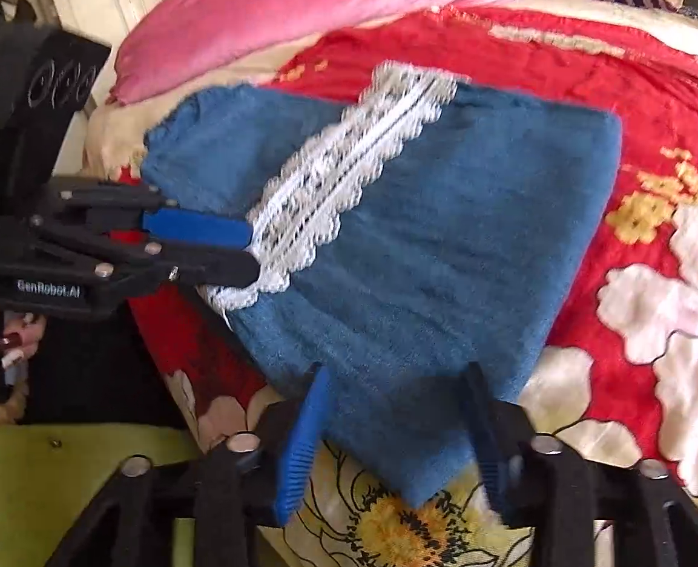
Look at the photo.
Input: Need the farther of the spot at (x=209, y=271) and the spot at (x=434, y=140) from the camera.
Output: The spot at (x=434, y=140).
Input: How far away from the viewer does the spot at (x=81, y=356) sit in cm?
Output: 20.9cm.
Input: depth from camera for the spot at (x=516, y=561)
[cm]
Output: 8.6cm.
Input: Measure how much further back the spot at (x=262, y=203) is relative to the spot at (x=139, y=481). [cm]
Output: 13.8cm.
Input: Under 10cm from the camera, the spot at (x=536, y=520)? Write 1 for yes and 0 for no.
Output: 1
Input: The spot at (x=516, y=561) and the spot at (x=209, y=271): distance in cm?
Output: 14.4cm.
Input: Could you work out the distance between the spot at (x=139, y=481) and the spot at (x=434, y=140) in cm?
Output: 19.4cm.
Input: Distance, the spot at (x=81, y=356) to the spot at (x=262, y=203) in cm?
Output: 16.8cm.
